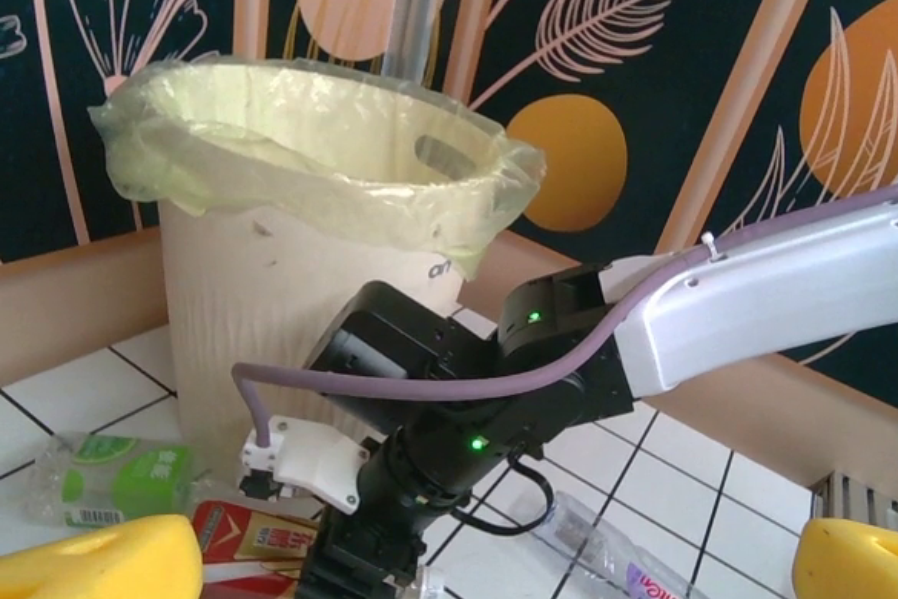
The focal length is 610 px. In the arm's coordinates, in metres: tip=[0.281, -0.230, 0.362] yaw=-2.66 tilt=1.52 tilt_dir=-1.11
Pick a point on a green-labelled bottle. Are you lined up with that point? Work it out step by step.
Green-labelled bottle: at (109, 476)
Where the gripper would land if lowered straight down: below the picture
Offset right in the picture: about -0.209 m
Offset up in the picture: about 0.256 m
Picture right, in the arm's axes = (cos(yaw), sin(yaw)) = (cos(-2.66), sin(-2.66)) = (-0.886, -0.463)
Picture up, in the arm's axes = (-sin(yaw), cos(yaw)) = (0.463, -0.886)
Move = offset right * picture right + offset up * picture up = -0.209 * (-0.886, -0.463) + 0.256 * (0.463, -0.886) = (0.304, -0.130) m
Target = tip + move = (0.281, -0.230) + (0.304, -0.130) = (0.585, -0.360) m
Length of the move = sqrt(0.304^2 + (-0.130)^2) = 0.331 m
Lined up (within 0.02 m)? 0.331 >= 0.02, so no
